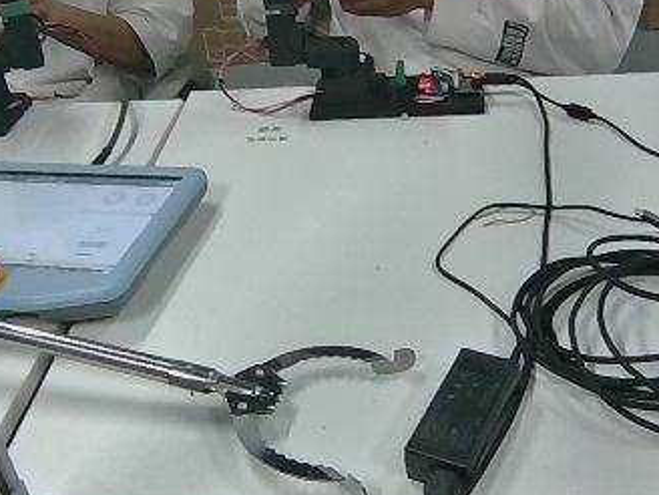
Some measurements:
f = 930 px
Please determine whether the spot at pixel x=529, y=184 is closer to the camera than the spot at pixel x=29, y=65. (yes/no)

Yes

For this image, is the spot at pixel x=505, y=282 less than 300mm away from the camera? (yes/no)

No

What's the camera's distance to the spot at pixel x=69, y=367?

It's 752mm away.

